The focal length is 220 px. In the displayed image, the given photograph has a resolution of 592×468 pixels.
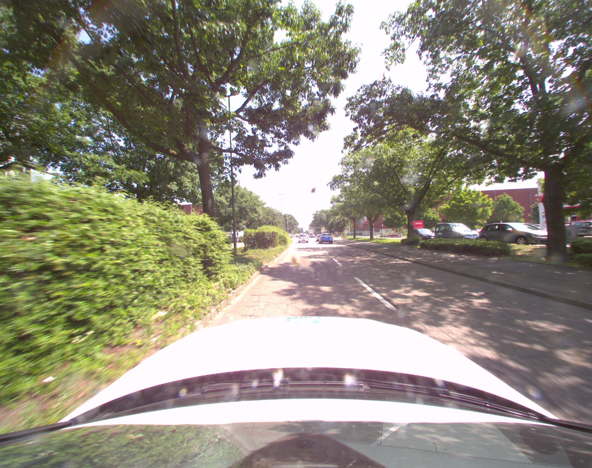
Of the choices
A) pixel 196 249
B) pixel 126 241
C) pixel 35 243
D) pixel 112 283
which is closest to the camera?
pixel 35 243

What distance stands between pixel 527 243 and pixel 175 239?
17.2 metres

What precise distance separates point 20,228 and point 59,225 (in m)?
0.26

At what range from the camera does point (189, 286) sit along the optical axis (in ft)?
15.7

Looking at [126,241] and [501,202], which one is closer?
[126,241]

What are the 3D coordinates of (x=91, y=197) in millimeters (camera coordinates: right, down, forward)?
(-2678, -442, 2839)

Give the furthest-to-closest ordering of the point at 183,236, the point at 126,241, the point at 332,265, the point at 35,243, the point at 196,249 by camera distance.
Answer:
1. the point at 332,265
2. the point at 196,249
3. the point at 183,236
4. the point at 126,241
5. the point at 35,243

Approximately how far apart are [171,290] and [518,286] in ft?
26.2

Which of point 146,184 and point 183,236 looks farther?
point 146,184

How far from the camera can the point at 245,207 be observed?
4547cm

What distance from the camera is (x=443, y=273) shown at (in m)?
7.92

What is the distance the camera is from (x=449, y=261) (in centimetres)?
975

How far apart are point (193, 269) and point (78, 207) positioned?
2.60 metres

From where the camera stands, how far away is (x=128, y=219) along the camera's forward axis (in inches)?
123

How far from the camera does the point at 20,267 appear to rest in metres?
2.04

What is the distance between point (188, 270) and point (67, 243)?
2481 mm

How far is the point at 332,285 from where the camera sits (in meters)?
6.40

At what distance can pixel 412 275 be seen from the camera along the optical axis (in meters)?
7.68

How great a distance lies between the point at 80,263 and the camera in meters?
2.41

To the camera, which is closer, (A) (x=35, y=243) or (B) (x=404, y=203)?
(A) (x=35, y=243)

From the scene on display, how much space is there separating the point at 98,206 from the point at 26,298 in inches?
45.5

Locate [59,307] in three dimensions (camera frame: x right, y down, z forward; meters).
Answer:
(-2.42, 0.74, 2.22)

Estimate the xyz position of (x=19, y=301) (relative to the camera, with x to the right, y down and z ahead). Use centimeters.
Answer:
(-255, 61, 201)
